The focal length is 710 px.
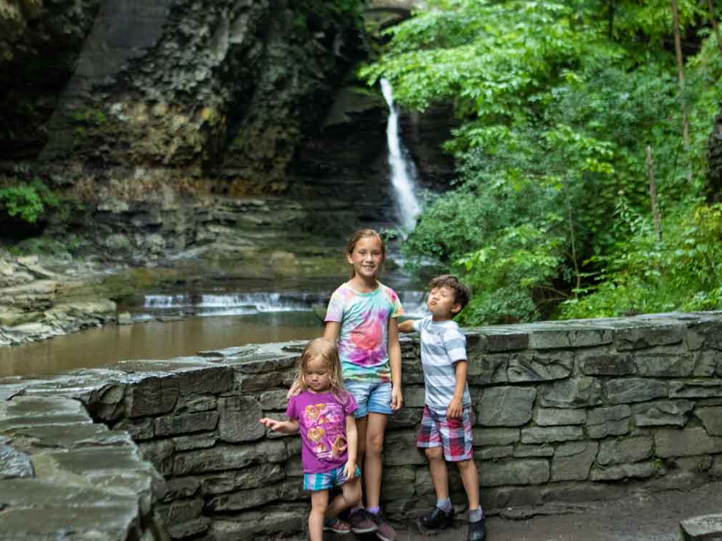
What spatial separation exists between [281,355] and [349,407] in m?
0.59

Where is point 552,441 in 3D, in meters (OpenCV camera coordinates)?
(1.16, 1.04, 4.32)

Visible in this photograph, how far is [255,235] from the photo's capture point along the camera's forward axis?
18223 mm

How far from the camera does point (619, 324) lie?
443cm

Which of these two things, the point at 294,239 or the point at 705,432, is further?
the point at 294,239

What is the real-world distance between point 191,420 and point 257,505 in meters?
0.61

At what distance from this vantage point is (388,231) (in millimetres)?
12327

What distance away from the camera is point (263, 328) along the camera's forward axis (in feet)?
39.9

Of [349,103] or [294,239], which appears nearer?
[294,239]

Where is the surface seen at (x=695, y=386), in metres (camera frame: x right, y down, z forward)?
(2.08, 0.72, 4.45)

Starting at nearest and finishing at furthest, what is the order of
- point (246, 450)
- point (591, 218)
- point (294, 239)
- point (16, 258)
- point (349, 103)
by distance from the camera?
point (246, 450) < point (591, 218) < point (16, 258) < point (294, 239) < point (349, 103)

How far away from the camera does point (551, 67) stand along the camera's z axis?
1257cm

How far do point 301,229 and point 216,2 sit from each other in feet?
21.1

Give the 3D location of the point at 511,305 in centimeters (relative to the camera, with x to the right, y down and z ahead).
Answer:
(191, 44, 906)

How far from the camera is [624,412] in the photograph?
14.4ft

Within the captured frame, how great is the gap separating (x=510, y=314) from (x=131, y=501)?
24.6ft

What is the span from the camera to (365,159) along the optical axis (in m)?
22.6

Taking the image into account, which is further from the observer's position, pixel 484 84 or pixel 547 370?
pixel 484 84

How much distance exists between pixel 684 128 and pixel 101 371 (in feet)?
30.0

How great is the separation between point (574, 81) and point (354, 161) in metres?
11.8

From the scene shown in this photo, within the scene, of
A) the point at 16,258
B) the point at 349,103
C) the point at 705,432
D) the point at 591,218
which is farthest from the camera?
the point at 349,103

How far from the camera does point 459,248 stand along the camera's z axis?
36.9 ft

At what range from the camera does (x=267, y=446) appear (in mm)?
3819
